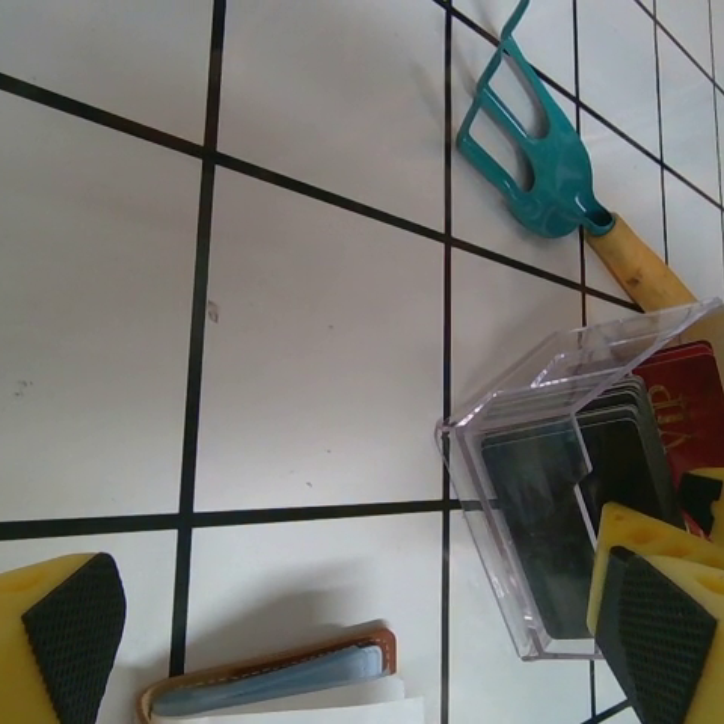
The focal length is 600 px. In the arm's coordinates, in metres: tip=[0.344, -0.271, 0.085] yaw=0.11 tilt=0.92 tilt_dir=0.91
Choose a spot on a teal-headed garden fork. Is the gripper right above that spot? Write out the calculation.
Teal-headed garden fork: pixel (539, 144)
Going straight down, the gripper lands at: (165, 534)
Error right in the picture ~ 0.160 m
Error up in the picture ~ 0.157 m
Picture right, in the arm's axes = (cos(yaw), sin(yaw)) = (cos(0.11), sin(0.11)) = (0.994, 0.110)
Picture up, in the arm's axes = (-sin(yaw), cos(yaw)) = (-0.110, 0.994)
Move = error right * picture right + error up * picture up = 0.160 * (0.994, 0.110) + 0.157 * (-0.110, 0.994) = (0.142, 0.174) m
New position = tip + move = (0.344, -0.271) + (0.142, 0.174) = (0.486, -0.097) m
Distance to move = sqrt(0.142**2 + 0.174**2) = 0.225 m
Lined up (within 0.02 m)? 0.225 >= 0.02, so no
